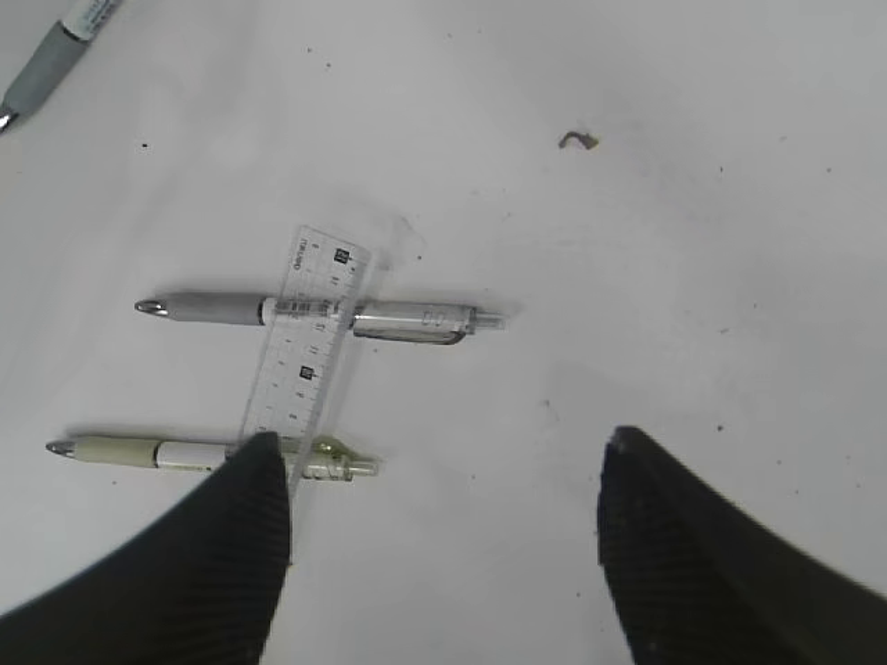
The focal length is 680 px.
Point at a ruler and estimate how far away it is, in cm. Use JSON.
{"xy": [327, 266], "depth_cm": 26.8}
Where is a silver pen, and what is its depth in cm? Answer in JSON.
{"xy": [398, 322], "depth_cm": 26.1}
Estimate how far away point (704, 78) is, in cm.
23.1
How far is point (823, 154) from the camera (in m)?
0.231
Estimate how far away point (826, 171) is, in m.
0.232
